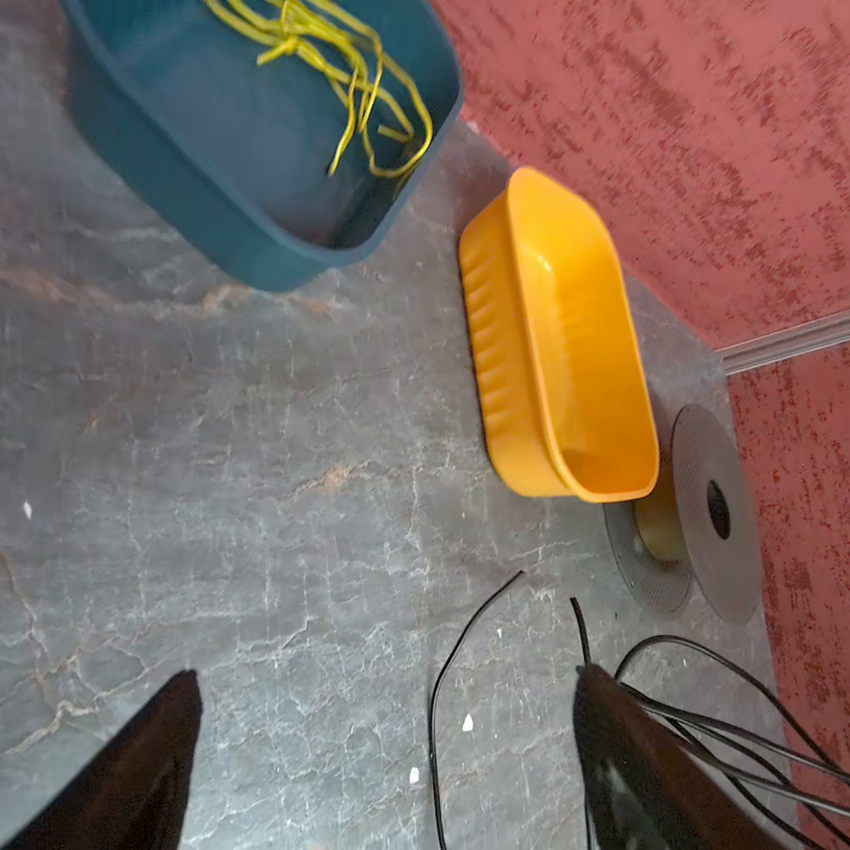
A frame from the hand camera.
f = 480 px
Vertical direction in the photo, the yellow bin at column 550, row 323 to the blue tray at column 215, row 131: up.
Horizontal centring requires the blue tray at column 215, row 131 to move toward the right.
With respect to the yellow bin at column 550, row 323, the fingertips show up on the left side of the frame.
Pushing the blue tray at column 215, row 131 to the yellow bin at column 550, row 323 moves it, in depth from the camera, farther
